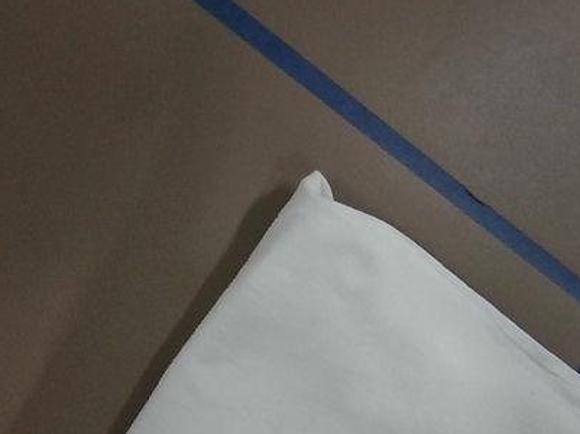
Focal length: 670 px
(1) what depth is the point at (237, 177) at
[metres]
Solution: It's about 0.259 metres away.
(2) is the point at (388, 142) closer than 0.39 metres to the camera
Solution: yes
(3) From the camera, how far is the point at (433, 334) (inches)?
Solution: Depth: 10.7 inches.
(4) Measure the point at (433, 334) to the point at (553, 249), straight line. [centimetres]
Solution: Somewhere around 7.8 centimetres.
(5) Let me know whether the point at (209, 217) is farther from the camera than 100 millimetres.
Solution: yes
